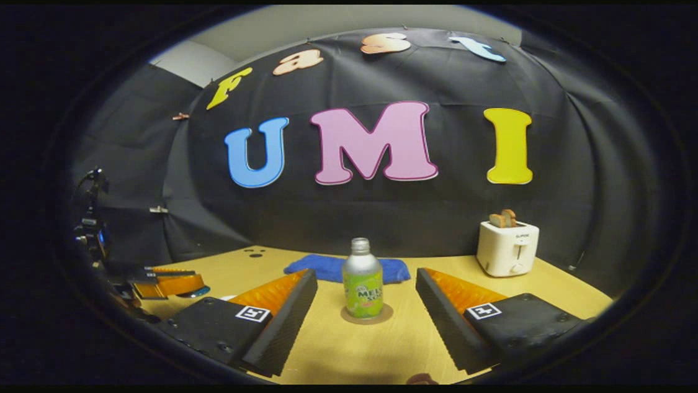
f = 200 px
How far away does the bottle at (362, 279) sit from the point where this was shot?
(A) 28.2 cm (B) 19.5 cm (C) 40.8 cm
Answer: A
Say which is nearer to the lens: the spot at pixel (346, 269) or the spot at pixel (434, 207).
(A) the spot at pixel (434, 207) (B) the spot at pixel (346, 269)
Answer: B
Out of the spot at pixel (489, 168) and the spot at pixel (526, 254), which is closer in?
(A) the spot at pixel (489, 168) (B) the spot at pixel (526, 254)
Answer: B
